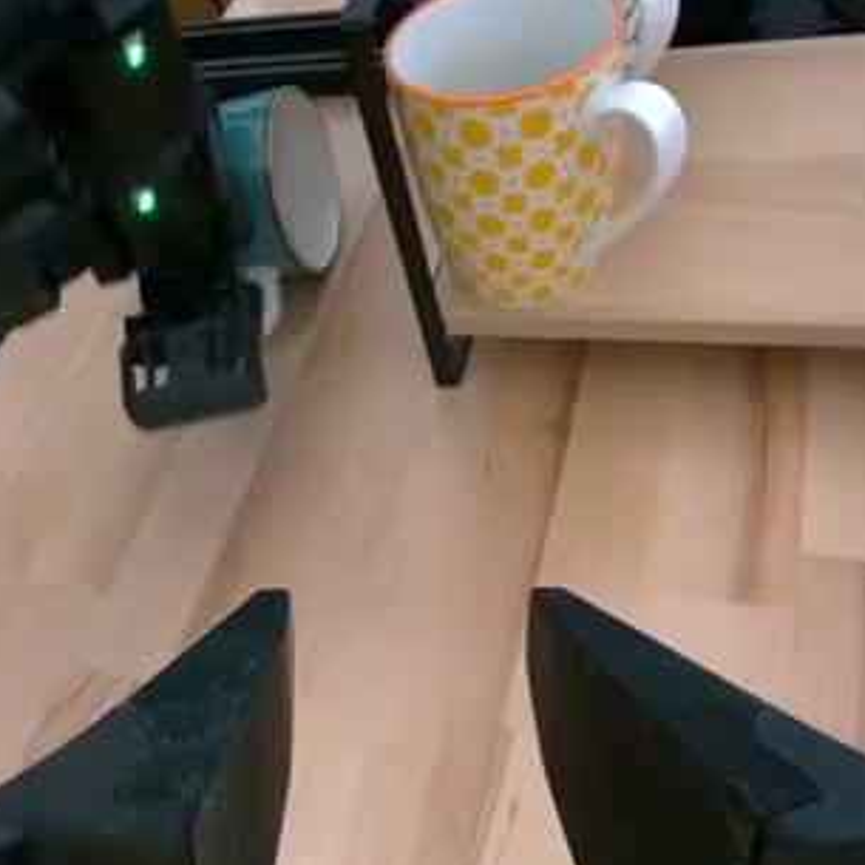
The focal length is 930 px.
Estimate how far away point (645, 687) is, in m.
0.078
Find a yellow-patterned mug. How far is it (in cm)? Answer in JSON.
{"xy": [520, 100], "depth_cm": 30.1}
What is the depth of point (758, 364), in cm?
40.0
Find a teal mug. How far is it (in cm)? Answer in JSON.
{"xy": [279, 163], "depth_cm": 45.1}
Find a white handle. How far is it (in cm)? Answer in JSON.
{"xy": [633, 103], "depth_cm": 30.4}
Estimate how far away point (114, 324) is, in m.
0.530
